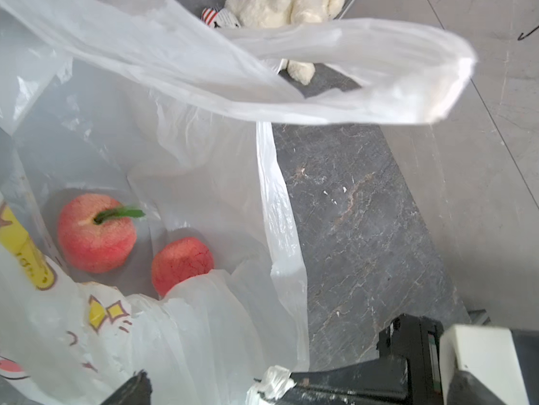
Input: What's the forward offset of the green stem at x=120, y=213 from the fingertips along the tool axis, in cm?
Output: Close to 20.5 cm.
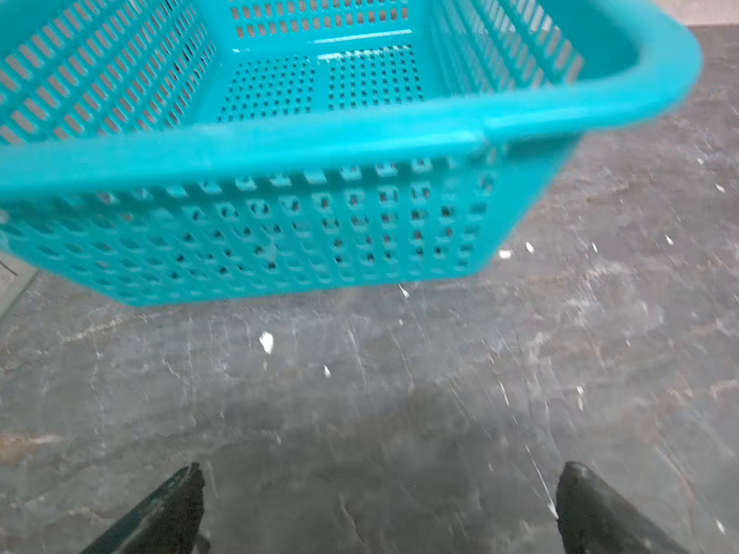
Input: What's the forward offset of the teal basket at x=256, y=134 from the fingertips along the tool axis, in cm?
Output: Close to 2.9 cm.
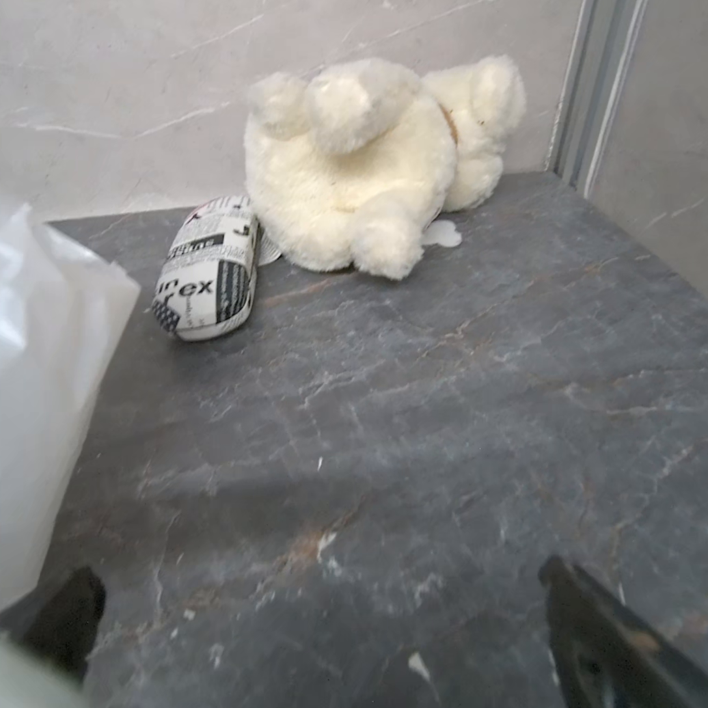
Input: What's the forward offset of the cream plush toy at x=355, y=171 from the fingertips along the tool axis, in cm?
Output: Close to 25.8 cm.
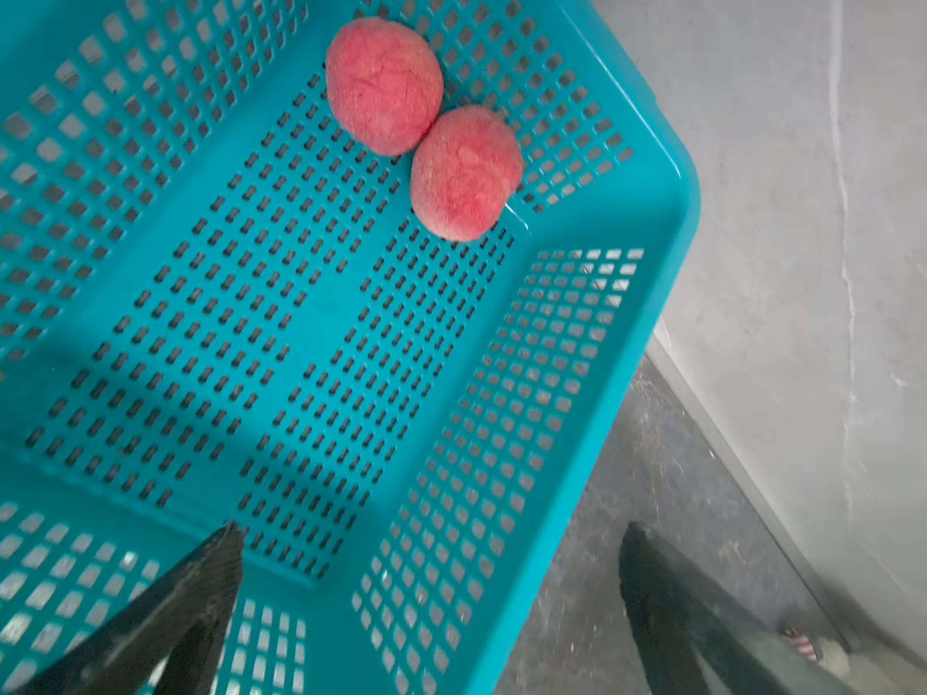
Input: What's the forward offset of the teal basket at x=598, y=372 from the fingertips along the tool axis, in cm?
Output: Close to 10.9 cm.
